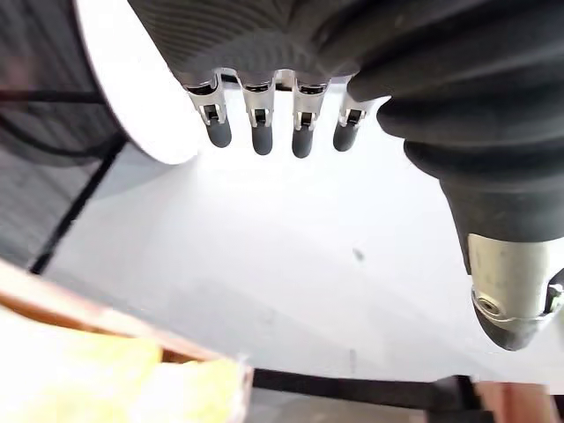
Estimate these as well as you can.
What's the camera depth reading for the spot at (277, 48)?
The spot at (277, 48) sits about 6.7 centimeters away.
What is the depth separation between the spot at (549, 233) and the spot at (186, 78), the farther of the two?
Depth difference is 2.3 centimeters.
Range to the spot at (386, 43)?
Roughly 5.2 centimeters.
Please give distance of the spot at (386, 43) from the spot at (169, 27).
Straight line: 5.2 centimeters.
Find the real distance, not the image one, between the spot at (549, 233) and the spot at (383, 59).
6.3 centimeters or so.
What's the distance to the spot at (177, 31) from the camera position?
That's 6.6 centimeters.
